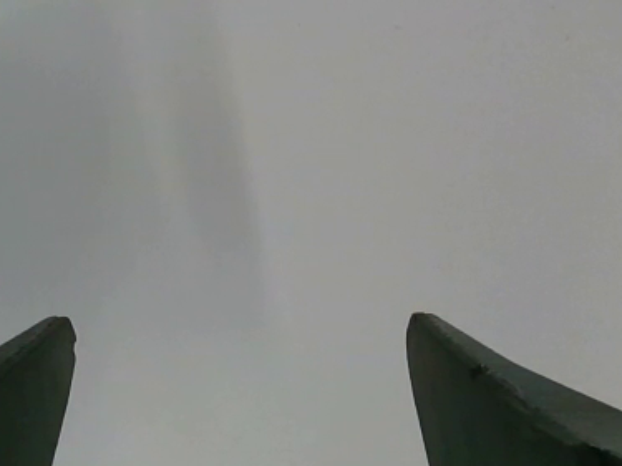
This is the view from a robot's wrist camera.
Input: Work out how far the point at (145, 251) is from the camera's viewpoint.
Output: 26.7 centimetres
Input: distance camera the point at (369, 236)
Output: 30.1 centimetres
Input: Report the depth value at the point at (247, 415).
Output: 28.7 centimetres
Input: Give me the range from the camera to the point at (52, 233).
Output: 25.4 centimetres
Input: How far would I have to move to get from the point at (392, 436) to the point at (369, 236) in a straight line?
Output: 9.7 centimetres
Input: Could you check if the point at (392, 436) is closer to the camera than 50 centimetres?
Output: yes
